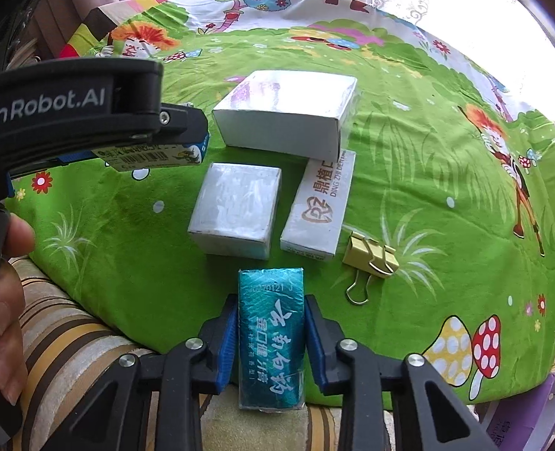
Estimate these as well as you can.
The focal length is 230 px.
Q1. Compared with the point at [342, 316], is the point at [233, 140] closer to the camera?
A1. no

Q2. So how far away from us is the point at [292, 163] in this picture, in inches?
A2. 6in

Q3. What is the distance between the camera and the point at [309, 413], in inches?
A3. 4in

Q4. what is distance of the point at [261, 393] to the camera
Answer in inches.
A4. 3in

